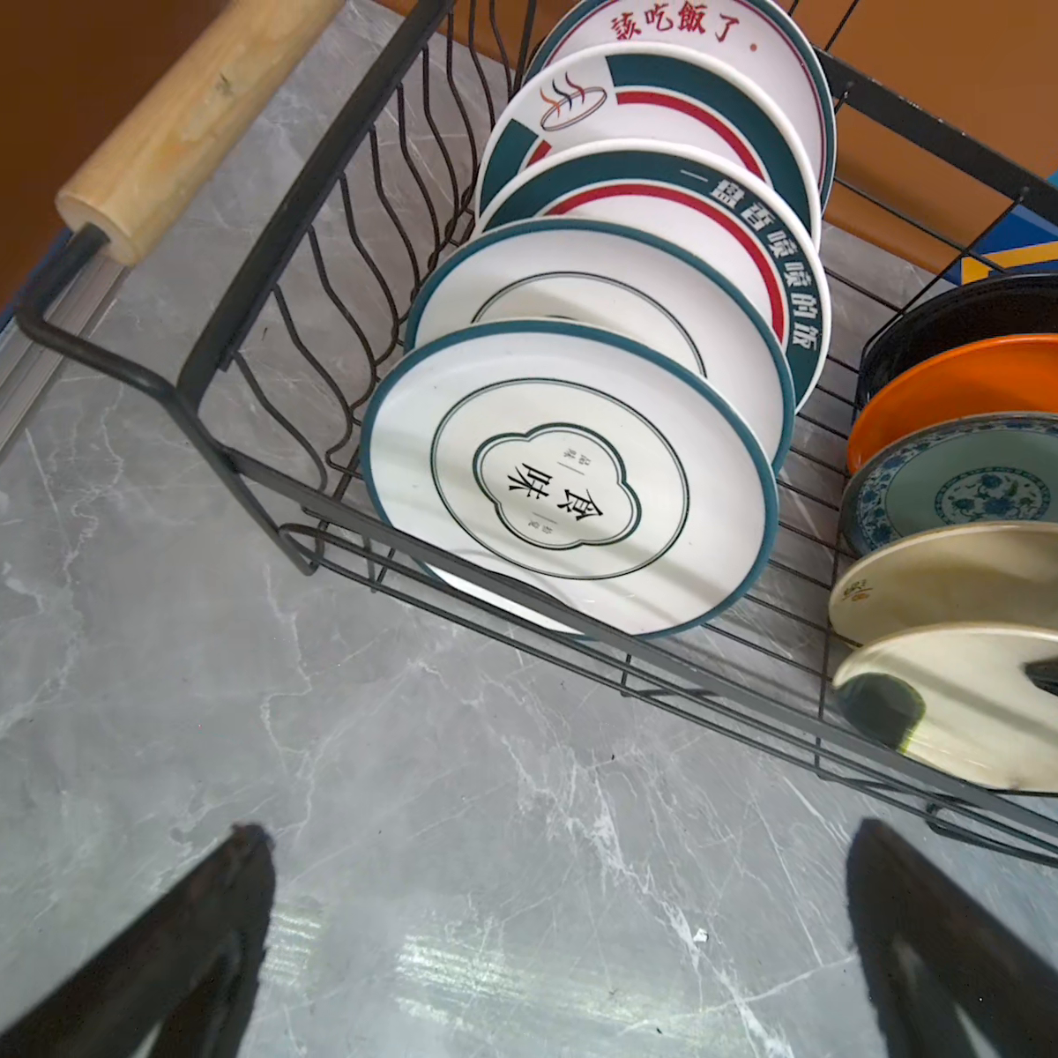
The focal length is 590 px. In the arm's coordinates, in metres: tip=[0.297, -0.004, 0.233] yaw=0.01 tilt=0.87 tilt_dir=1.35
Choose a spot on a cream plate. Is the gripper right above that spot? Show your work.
Cream plate: pixel (975, 721)
Going straight down, the gripper lands at: (438, 798)
Offset right in the picture ≈ 0.274 m
Offset up in the picture ≈ 0.032 m
Picture right, in the arm's axes = (cos(yaw), sin(yaw)) = (cos(0.01), sin(0.01)) = (1.000, 0.010)
Picture up, in the arm's axes = (-sin(yaw), cos(yaw)) = (-0.010, 1.000)
Move = offset right × picture right + offset up × picture up = 0.274 × (1.000, 0.010) + 0.032 × (-0.010, 1.000) = (0.274, 0.035) m
Goal = tip + move = (0.297, -0.004) + (0.274, 0.035) = (0.571, 0.031) m
Length of the move = √(0.274² + 0.035²) = 0.276 m
Lined up (within 0.02 m)? 0.276 ≥ 0.02, so no
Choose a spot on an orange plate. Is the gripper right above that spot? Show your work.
Orange plate: pixel (1022, 372)
Going straight down, the gripper lands at: (438, 798)
Offset right in the picture ≈ 0.279 m
Offset up in the picture ≈ 0.193 m
Picture right, in the arm's axes = (cos(yaw), sin(yaw)) = (cos(0.01), sin(0.01)) = (1.000, 0.010)
Picture up, in the arm's axes = (-sin(yaw), cos(yaw)) = (-0.010, 1.000)
Move = offset right × picture right + offset up × picture up = 0.279 × (1.000, 0.010) + 0.193 × (-0.010, 1.000) = (0.277, 0.196) m
Goal = tip + move = (0.297, -0.004) + (0.277, 0.196) = (0.574, 0.192) m
Length of the move = √(0.277² + 0.196²) = 0.339 m
Lined up (within 0.02 m)? 0.339 ≥ 0.02, so no
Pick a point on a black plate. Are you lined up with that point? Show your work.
Black plate: pixel (1046, 302)
Going straight down, the gripper lands at: (438, 798)
Offset right in the picture ≈ 0.293 m
Offset up in the picture ≈ 0.228 m
Picture right, in the arm's axes = (cos(yaw), sin(yaw)) = (cos(0.01), sin(0.01)) = (1.000, 0.010)
Picture up, in the arm's axes = (-sin(yaw), cos(yaw)) = (-0.010, 1.000)
Move = offset right × picture right + offset up × picture up = 0.293 × (1.000, 0.010) + 0.228 × (-0.010, 1.000) = (0.291, 0.231) m
Goal = tip + move = (0.297, -0.004) + (0.291, 0.231) = (0.588, 0.227) m
Length of the move = √(0.291² + 0.231²) = 0.372 m
Lined up (within 0.02 m)? 0.372 ≥ 0.02, so no
